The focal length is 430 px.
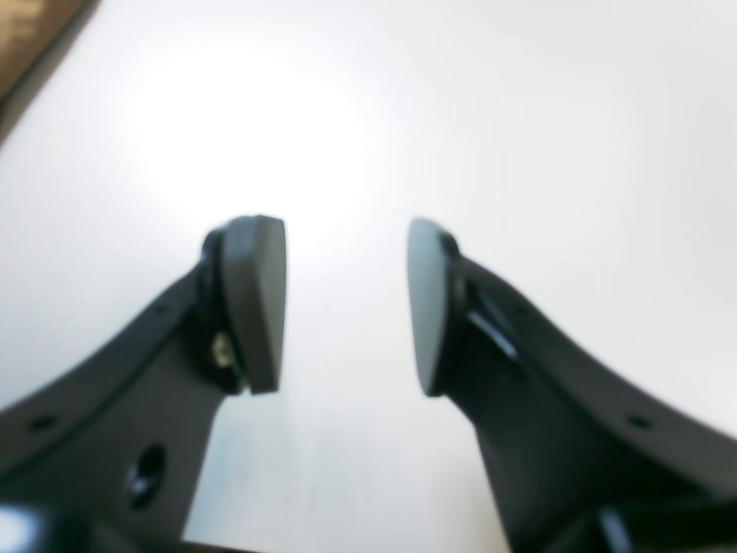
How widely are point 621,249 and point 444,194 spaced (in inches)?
3.13

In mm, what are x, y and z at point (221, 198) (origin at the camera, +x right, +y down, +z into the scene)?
(-78, -41, 220)

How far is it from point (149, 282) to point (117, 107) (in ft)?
0.37

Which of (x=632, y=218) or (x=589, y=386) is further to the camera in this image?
(x=632, y=218)

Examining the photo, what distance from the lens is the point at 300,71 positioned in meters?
0.23

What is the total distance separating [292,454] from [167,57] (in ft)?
0.77

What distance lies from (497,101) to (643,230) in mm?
90

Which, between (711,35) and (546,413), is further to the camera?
(711,35)

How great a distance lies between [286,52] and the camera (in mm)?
236

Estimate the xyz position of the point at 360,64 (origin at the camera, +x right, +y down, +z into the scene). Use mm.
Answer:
(-5, -114, 228)

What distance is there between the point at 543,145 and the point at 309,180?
114 mm

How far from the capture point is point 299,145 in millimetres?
221

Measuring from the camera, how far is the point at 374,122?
0.717ft

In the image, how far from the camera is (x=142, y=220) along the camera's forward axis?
224 millimetres

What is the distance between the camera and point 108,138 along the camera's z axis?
0.783 ft

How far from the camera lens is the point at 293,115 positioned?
0.23 metres

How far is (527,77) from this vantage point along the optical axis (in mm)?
214

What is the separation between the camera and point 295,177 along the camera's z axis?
0.22m

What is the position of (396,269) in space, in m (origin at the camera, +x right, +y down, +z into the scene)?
(0.013, -0.003, 0.200)

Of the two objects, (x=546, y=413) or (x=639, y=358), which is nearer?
(x=546, y=413)

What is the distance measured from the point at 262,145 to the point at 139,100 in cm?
8.7
